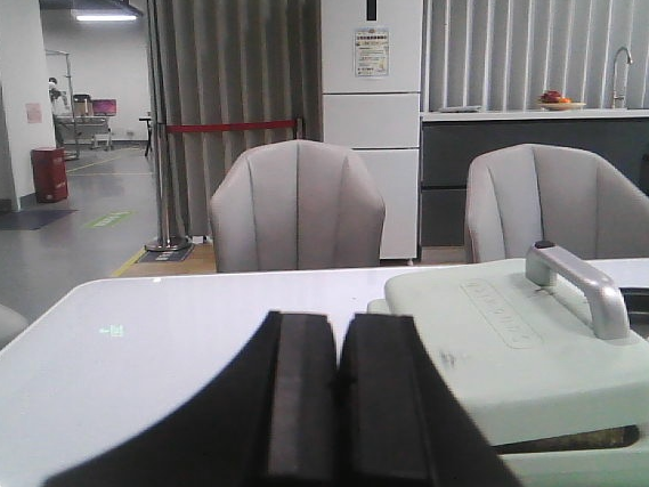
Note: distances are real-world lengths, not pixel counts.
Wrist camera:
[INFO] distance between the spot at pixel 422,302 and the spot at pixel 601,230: 106.7 centimetres
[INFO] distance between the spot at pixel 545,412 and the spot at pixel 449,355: 7.5 centimetres
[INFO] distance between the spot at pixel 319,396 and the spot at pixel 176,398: 50.8 centimetres
